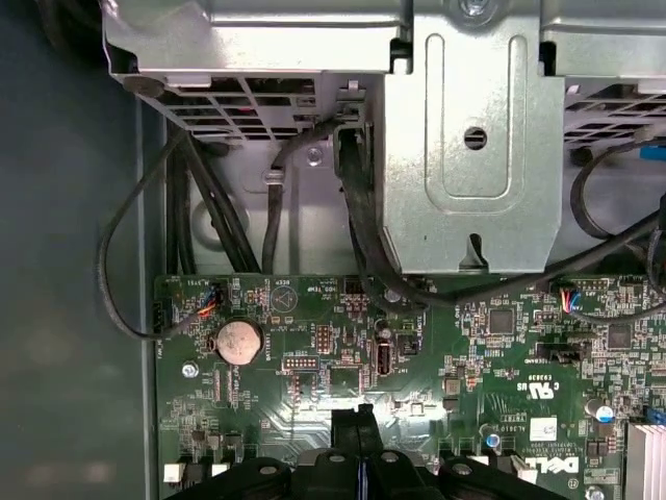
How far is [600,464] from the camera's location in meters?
0.20

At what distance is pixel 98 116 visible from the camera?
0.15 meters

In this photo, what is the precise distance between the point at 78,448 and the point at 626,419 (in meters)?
0.24

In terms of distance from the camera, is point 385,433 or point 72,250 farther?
point 385,433

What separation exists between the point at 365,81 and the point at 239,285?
112 millimetres

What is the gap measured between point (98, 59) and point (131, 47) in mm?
39

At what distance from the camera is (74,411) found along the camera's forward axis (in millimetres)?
135

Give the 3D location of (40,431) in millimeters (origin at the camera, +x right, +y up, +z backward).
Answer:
(-84, -51, -118)

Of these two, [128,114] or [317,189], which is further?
[317,189]

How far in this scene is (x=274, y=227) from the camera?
0.671 ft

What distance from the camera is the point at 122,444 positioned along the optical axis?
166 millimetres

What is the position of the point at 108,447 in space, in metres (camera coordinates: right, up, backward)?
(-0.085, -0.074, -0.156)

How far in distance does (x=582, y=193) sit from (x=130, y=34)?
180 mm

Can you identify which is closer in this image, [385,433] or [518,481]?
[518,481]

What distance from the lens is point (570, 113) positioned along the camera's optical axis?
14.0 centimetres

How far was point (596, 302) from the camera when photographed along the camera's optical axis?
7.68 inches

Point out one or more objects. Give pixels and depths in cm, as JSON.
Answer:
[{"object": "metal drive cage", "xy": [468, 136], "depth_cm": 10.9}]

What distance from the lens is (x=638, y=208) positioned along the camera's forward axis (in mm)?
207
